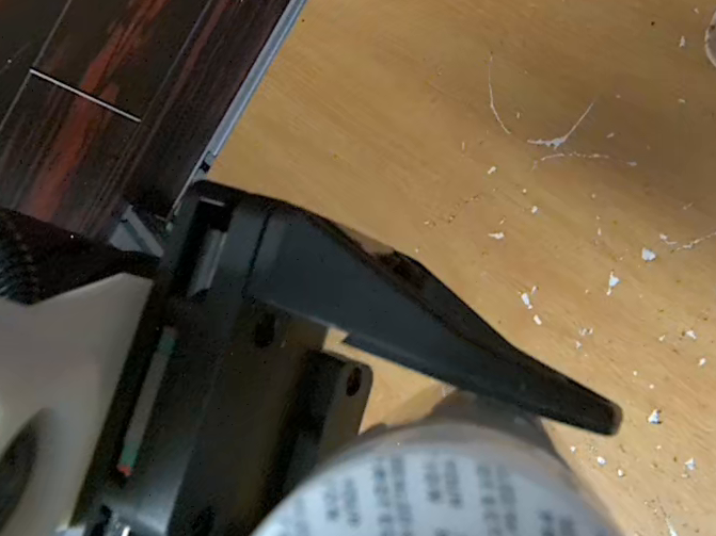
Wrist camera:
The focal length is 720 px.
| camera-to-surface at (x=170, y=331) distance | 16.5cm |
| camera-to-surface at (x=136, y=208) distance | 76.9cm |
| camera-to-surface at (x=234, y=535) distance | 17.3cm |
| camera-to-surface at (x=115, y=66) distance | 68.4cm |
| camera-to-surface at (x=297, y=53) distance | 66.1cm |
